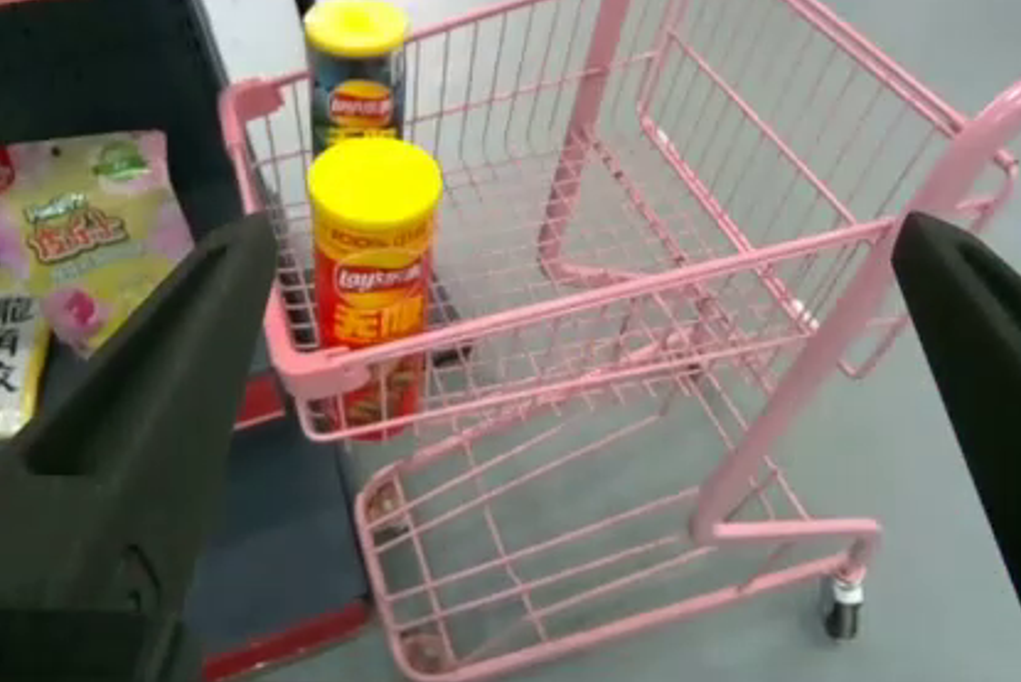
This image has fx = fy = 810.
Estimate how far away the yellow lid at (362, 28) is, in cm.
53.7
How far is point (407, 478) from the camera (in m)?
1.168
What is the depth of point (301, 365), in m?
0.443
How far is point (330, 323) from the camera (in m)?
0.465
